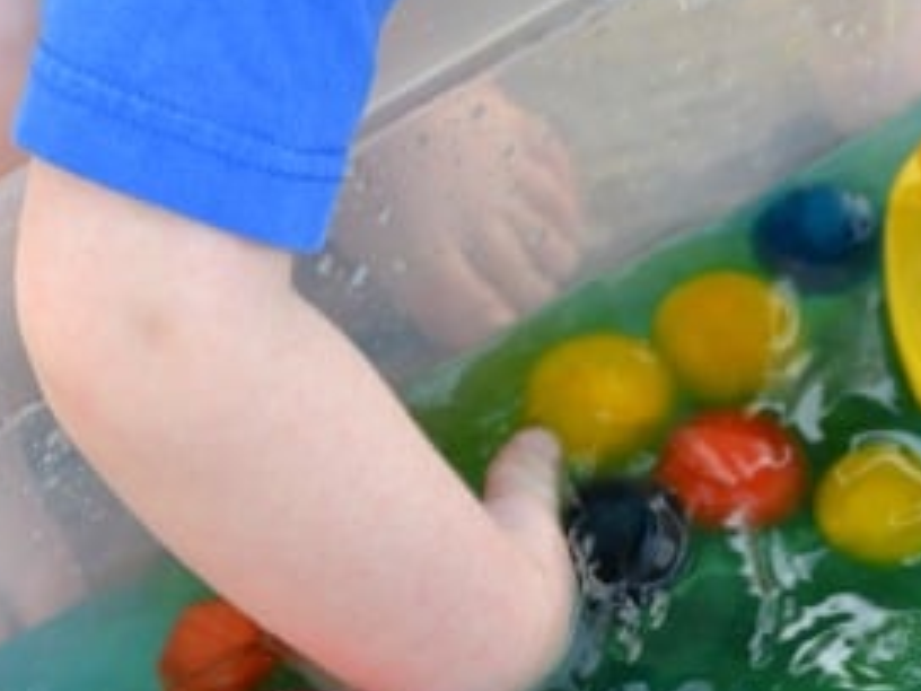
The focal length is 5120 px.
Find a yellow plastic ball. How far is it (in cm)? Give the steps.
Position in the image: (601, 398)
Edges: (526, 391), (668, 404)
Size in the image = √((668 - 526)² + (404 - 391)²) = 143 px
Physical size ≈ 4.4 cm
Depth = focal length · physical size / size in the image = 5120 · 4.4 / 143 = 157.5 cm
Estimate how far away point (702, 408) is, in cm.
159.1
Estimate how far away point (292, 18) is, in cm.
130.6
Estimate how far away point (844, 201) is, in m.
1.61
